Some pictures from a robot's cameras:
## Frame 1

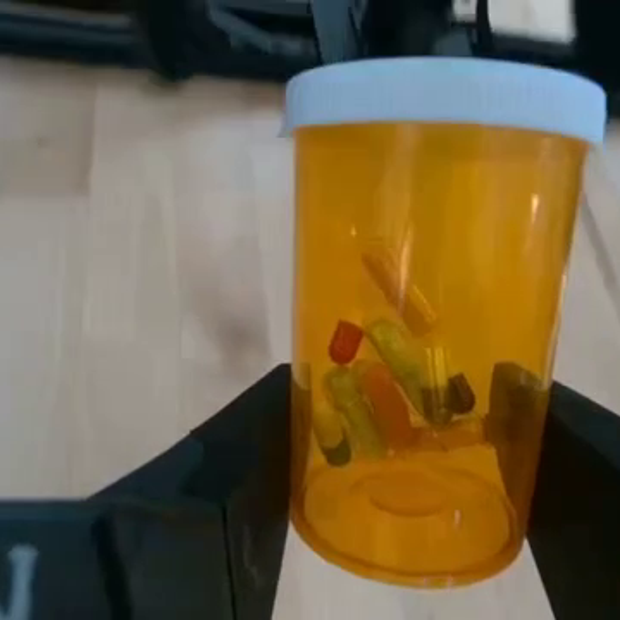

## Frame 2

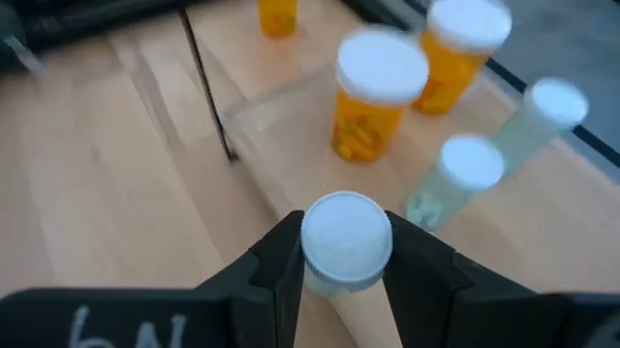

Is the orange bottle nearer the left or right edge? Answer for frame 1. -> right
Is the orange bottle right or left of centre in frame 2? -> right
